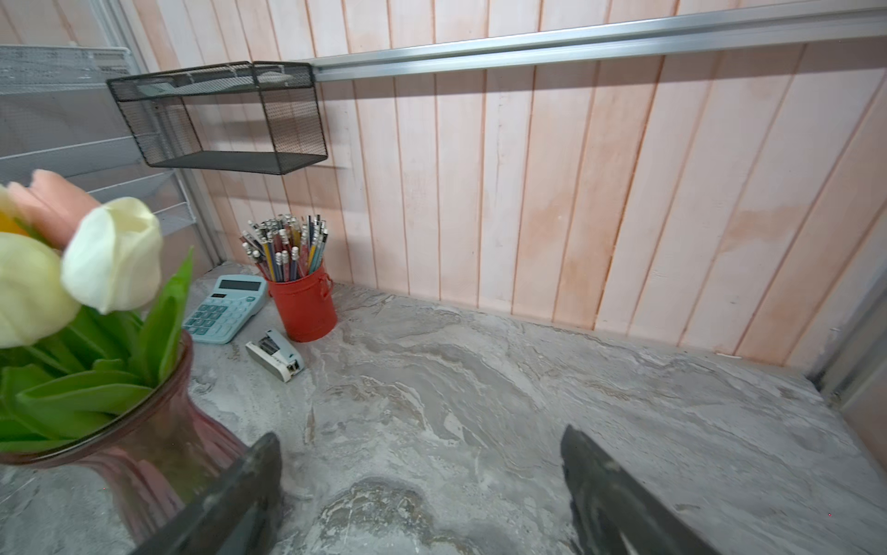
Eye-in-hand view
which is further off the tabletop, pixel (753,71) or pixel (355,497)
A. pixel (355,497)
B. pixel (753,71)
B
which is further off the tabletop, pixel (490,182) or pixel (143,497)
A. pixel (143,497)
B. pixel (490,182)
B
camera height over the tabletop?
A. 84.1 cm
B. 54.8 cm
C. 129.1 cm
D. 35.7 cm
D
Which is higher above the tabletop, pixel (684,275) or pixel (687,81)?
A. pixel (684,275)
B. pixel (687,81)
B
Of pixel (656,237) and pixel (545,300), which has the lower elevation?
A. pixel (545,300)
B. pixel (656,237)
A
